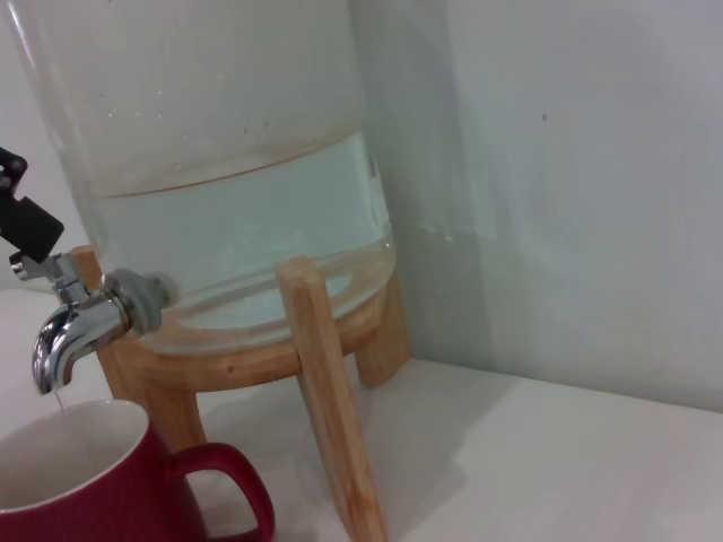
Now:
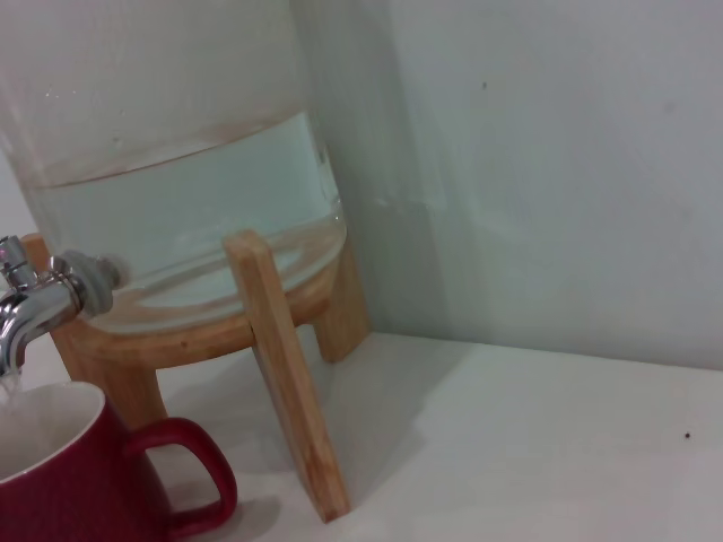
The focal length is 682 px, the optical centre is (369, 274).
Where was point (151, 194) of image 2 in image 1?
[206, 216]
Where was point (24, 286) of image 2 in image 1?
[75, 303]
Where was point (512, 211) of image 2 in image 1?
[565, 244]
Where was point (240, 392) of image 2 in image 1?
[276, 413]
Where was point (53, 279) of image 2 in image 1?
[104, 297]
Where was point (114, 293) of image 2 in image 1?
[163, 312]
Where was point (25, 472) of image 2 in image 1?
[67, 494]
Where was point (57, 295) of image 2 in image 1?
[107, 313]
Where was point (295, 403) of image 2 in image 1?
[339, 435]
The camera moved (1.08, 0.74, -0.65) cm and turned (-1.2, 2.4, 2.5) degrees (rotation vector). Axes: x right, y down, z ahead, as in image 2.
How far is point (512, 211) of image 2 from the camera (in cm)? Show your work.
Same point in image 1: (565, 244)
Lens distortion: small
With the camera's turn undone = (565, 244) rotated by (1.2, -2.4, -2.5) degrees = (533, 222)
Disparity in x = 533 - 512 = 21 px
Pixels from centre = 533 - 369 = 164 px
Depth = (focal length · move right - pixels from centre · move ahead) / disparity = (682 · 1.08 - 164 · (-0.65)) / 21 = (736.56 - (-106.6)) / 21 = 843.16 / 21 = 40.2 cm
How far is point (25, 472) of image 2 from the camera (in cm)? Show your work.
Same point in image 1: (67, 494)
Lens distortion: small
With the camera's turn undone = (67, 494) rotated by (1.2, -2.4, -2.5) degrees = (44, 496)
Disparity in y = 496 - 472 = 24 px
Pixels from centre = 496 - 274 = 222 px
Depth = (focal length · move down - pixels from centre · move ahead) / disparity = (682 · 0.74 - 222 · (-0.65)) / 24 = (504.68 - (-144.3)) / 24 = 648.98 / 24 = 27.0 cm
